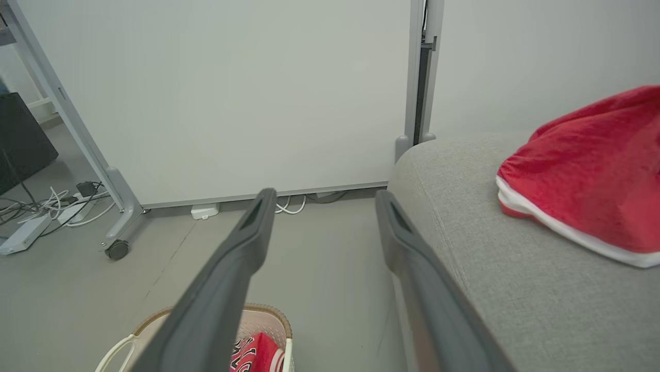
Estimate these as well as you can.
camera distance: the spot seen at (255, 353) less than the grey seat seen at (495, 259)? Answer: nope
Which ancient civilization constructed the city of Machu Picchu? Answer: The Inca civilization
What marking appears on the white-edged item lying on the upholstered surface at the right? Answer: A plain white band along its edge
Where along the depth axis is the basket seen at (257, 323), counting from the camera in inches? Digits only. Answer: 18.3
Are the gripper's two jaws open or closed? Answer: Open
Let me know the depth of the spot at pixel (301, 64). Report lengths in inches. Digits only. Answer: 25.9
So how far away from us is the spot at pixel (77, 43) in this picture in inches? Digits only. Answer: 24.4
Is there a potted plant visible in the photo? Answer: No, there is no potted plant visible in the photo.
